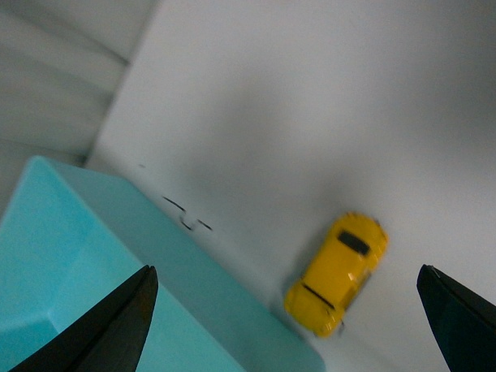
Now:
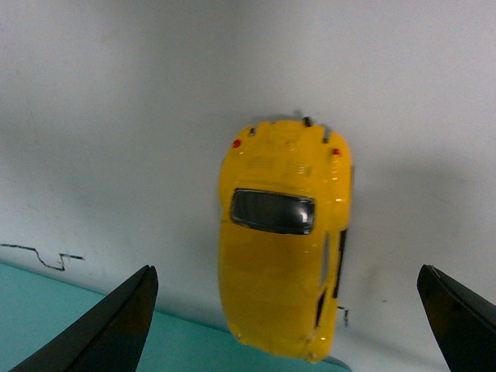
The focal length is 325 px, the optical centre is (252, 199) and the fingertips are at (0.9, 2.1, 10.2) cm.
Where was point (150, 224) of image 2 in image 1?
[270, 231]
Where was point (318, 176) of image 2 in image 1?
[373, 243]
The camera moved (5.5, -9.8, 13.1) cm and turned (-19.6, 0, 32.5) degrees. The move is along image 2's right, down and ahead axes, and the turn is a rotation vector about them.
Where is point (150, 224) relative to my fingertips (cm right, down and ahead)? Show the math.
Same point in image 1: (270, 231)
Lens distortion: small
With the camera's turn undone = (270, 231) rotated by (19.6, 0, -32.5) degrees = (254, 109)
Parallax in y = 109 - 224 = -115 px
Pixels from centre = 109 - 199 = -90 px
Depth = (focal length · move down - pixels from centre · move ahead) / parallax = (325 · (-9.8) - (-90) · 13.1) / (-115) = (-3185 - (-1179)) / (-115) = -2006 / (-115) = 17.4 cm
Right of the camera = (x - centre x) · depth / focal length = (150 - 252) · 17.4 / 325 = -5.5 cm
Down from the camera = (y - centre y) · depth / focal length = (224 - 199) · 17.4 / 325 = 1.3 cm
From the fingertips = (right, down, depth) - fingertips = (-5.5, 1.3, 17.4) - (0.9, 2.1, 10.2) = (-6.4, -0.8, 7.2) cm
Between the fingers? no
